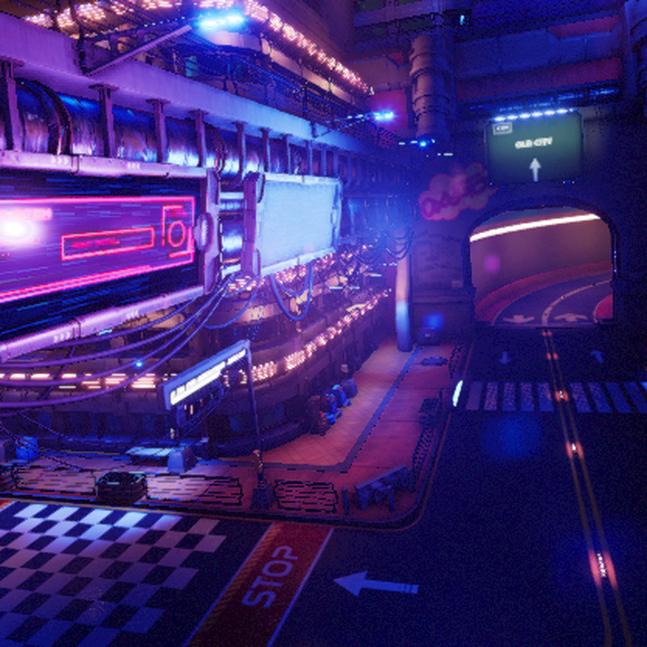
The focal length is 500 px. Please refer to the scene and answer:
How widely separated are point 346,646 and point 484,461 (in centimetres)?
1109

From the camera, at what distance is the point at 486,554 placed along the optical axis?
18199 mm

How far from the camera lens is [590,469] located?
22.0 meters

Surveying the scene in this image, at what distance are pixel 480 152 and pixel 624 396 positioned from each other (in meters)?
22.0

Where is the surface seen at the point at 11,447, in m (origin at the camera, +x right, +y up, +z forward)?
(-17.23, -6.59, 31.82)

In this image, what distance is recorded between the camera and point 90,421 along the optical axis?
31726 millimetres

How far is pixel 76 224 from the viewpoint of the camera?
29.5ft

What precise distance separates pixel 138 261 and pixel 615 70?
136 feet

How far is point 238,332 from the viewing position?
2716 cm

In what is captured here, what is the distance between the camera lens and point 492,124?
37344mm

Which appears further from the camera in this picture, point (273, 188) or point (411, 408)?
point (411, 408)

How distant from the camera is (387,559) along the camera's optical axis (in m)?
18.9

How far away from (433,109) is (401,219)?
8.97 m

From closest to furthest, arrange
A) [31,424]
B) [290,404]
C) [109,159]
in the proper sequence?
1. [109,159]
2. [290,404]
3. [31,424]

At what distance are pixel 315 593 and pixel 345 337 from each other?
2057 centimetres

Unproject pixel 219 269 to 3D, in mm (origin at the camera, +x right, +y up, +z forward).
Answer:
(-2853, 1636, 14459)

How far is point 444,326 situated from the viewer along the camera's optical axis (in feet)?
142

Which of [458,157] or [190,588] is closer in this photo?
[190,588]

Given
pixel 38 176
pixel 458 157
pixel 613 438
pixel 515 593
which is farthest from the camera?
pixel 458 157

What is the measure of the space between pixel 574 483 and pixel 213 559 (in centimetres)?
1488

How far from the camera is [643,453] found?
22418mm

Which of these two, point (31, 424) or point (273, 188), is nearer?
point (273, 188)

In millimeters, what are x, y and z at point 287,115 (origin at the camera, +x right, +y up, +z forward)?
(-1202, 7259, 16676)
